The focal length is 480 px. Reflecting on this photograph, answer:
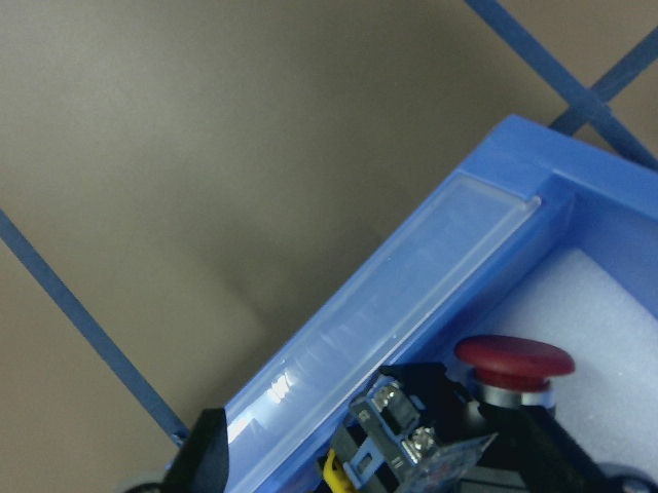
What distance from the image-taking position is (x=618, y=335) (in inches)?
7.61

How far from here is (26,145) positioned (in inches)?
9.45

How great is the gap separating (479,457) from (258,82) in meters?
0.182

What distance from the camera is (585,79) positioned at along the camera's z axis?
0.210 m

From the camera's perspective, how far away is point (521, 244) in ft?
0.499

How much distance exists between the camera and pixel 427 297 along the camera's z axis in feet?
0.505

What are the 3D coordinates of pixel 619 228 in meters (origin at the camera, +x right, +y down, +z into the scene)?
(0.086, -0.006, 0.145)

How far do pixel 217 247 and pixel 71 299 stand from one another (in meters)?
0.081

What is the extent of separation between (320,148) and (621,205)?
0.430ft

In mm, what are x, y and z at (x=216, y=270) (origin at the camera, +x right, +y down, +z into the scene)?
(-58, 11, 231)

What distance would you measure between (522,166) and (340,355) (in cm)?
8.5

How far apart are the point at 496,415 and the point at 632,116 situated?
0.146 m

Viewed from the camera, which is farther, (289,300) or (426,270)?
(289,300)

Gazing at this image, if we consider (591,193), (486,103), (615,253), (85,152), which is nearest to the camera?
(591,193)

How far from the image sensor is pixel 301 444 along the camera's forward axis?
0.520ft

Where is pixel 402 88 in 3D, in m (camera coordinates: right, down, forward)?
(0.030, -0.073, 0.218)

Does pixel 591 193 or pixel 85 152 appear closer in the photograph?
pixel 591 193

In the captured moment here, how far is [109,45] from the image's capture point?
9.20 inches

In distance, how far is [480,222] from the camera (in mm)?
152

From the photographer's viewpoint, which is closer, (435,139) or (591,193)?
(591,193)

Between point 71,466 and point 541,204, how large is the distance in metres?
0.254

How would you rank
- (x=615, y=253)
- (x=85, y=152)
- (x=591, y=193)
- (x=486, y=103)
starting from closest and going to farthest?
(x=591, y=193)
(x=615, y=253)
(x=486, y=103)
(x=85, y=152)

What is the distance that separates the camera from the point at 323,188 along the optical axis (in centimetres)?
22.4
